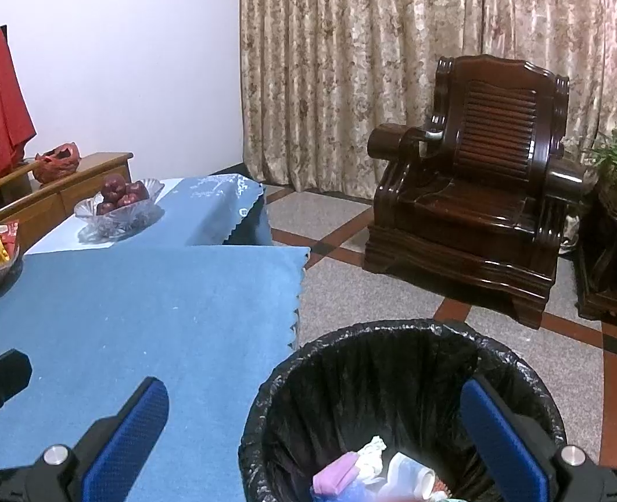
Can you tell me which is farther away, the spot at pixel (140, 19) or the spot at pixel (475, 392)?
Given the spot at pixel (140, 19) and the spot at pixel (475, 392), the farther one from the lens is the spot at pixel (140, 19).
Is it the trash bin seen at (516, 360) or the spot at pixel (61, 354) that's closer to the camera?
Comparing the trash bin seen at (516, 360) and the spot at pixel (61, 354), the smaller distance from the camera belongs to the trash bin seen at (516, 360).
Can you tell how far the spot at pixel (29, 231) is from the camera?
The estimated depth of the spot at pixel (29, 231) from the camera is 119.7 centimeters.
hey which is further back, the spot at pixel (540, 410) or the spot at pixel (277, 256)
Comparing how far the spot at pixel (540, 410) and the spot at pixel (277, 256) are from the camera, the farther is the spot at pixel (277, 256).
